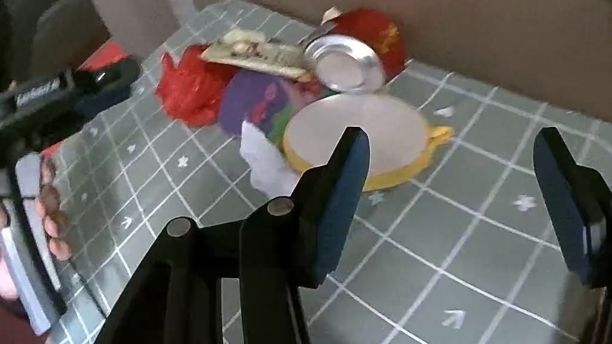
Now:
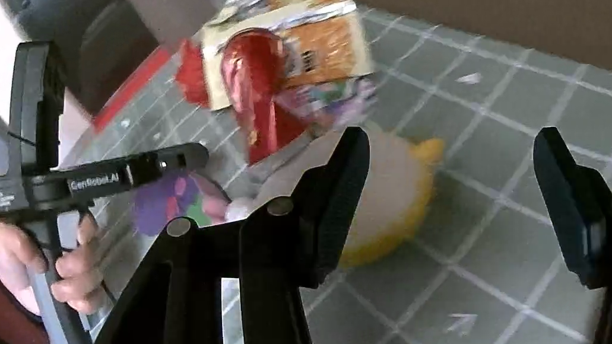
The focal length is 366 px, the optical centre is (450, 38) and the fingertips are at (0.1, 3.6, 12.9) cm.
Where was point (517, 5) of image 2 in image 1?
[489, 50]
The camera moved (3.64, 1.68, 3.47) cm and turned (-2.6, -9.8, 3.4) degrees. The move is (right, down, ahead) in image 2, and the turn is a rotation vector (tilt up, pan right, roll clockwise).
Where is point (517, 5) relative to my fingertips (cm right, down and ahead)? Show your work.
Same point in image 1: (489, 50)
Lens distortion: small
With the camera's turn undone = (489, 50) rotated by (2.6, 9.8, -3.4) degrees = (554, 29)
Parallax in x = 554 − 517 = 37 px
Pixels from centre = 554 − 450 = 104 px
Depth = (focal length × move right − pixels from centre × move ahead) / parallax = (366 × 3.64 − 104 × 3.47) / 37 = (1332.24 − 360.88) / 37 = 971.36 / 37 = 26.3 cm
Right of the camera = (x − centre x) × depth / focal length = (517 − 450) × 26.3 / 366 = 4.8 cm
Down from the camera = (y − centre y) × depth / focal length = (5 − 38) × 26.3 / 366 = -2.4 cm
From the fingertips = (right, down, depth) − fingertips = (4.8, -2.4, 26.3) − (0.1, 3.6, 12.9) = (4.7, -6.0, 13.4) cm
If I closed now, would that point be between the fingertips? no
